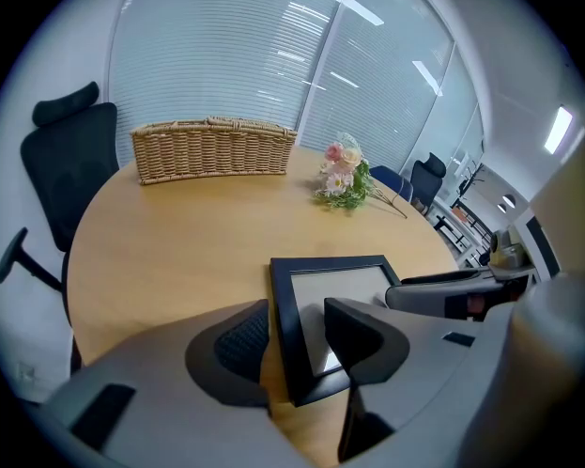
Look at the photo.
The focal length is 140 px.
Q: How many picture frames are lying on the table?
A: There is one picture frame on the table.
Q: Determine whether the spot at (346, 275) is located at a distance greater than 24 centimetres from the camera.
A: no
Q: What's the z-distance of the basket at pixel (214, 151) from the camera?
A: roughly 20 centimetres
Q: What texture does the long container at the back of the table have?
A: It has a woven wicker texture.
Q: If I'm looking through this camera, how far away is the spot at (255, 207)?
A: roughly 19 centimetres
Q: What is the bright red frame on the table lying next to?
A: The frame is black, not red; it lies by the gripper's jaws.
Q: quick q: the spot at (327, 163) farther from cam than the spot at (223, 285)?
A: yes
